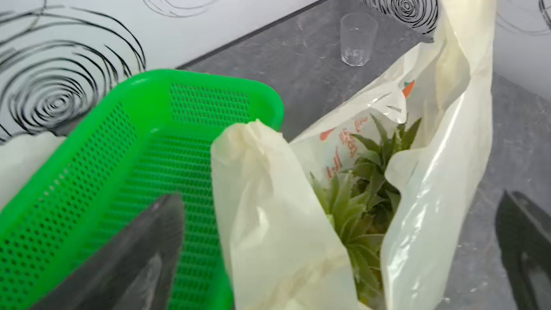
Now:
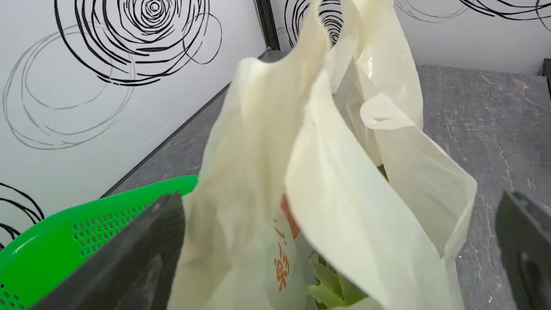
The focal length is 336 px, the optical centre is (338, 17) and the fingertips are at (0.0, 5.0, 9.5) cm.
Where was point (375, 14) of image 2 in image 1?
[471, 42]
